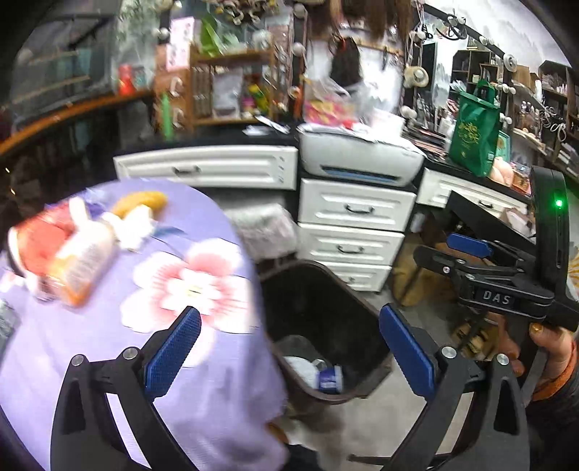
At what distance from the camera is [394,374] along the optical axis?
75.1 centimetres

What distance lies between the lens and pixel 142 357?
0.06m

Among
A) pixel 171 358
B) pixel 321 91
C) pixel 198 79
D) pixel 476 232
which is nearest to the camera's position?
pixel 171 358

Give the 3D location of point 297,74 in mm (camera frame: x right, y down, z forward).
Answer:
(32, -728, 759)

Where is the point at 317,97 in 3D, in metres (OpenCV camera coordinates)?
(0.090, -0.474, 0.609)

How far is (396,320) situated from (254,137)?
0.71 meters

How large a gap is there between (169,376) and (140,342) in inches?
5.13

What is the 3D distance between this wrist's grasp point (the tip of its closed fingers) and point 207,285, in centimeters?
12.6

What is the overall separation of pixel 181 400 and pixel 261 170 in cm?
69.6

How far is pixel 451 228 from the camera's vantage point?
43.35 inches

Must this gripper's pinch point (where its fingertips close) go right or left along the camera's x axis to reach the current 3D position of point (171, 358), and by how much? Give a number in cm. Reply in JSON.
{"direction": "left", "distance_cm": 4.9}

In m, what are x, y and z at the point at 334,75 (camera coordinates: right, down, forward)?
(0.201, -0.761, 0.781)

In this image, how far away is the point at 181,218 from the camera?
0.32 m

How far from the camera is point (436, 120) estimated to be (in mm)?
796

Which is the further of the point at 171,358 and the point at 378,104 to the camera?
the point at 378,104

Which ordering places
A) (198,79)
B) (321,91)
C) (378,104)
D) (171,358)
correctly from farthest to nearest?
1. (378,104)
2. (198,79)
3. (321,91)
4. (171,358)

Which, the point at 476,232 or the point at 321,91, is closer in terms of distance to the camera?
the point at 476,232

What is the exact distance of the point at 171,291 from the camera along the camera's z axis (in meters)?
0.21

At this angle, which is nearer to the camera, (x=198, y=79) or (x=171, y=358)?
(x=171, y=358)

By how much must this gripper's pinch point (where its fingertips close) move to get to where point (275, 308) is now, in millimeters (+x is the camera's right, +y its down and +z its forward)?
(-35, 125, 402)

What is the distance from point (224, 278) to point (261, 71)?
952 millimetres

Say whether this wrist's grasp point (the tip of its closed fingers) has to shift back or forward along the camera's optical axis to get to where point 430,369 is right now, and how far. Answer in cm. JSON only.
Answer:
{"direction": "back", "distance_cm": 7.3}

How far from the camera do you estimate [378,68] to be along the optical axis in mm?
757

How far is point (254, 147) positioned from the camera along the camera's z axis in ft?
2.20

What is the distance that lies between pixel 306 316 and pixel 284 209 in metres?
0.40

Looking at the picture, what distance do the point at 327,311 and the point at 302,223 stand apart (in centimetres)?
40.6

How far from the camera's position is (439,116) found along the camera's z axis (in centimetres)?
78.1
